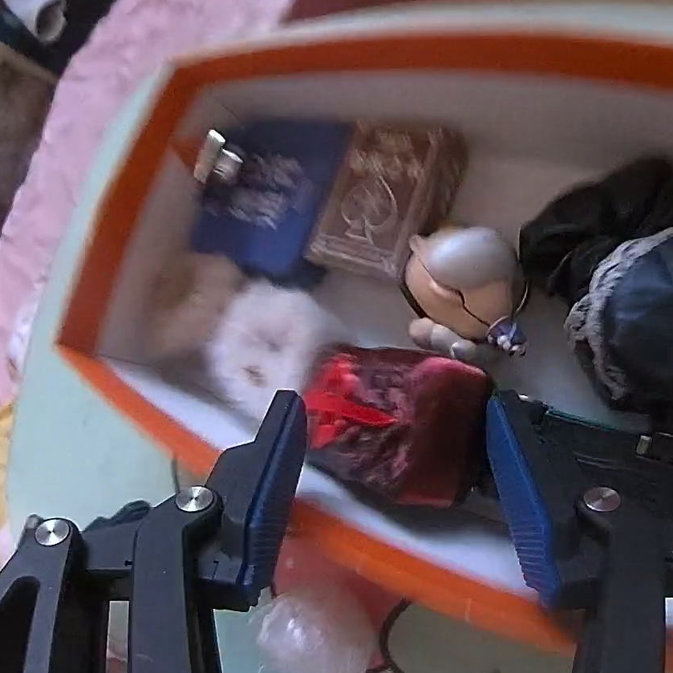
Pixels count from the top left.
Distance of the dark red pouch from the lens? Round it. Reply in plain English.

The dark red pouch sits 0.11 m from the camera.

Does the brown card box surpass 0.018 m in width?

Yes

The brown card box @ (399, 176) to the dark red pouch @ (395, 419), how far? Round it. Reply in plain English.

The direct distance between the brown card box @ (399, 176) and the dark red pouch @ (395, 419) works out to 0.09 m.

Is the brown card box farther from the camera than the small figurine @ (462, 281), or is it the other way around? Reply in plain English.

Measured from the camera, the farther of the brown card box and the small figurine @ (462, 281) is the brown card box.

